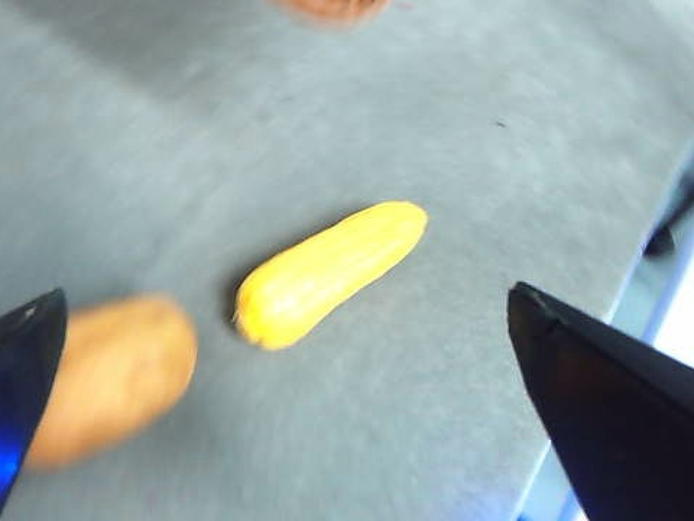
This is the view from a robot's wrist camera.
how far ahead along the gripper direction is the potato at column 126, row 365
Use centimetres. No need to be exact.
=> 13cm
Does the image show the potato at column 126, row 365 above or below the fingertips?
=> below
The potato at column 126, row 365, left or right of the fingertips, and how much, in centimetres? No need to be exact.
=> 7cm left
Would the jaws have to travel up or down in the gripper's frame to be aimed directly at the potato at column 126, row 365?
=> down
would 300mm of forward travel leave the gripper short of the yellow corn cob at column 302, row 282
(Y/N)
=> N
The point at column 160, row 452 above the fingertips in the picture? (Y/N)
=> N
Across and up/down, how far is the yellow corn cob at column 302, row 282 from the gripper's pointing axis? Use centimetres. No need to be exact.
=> 1cm right, 11cm down
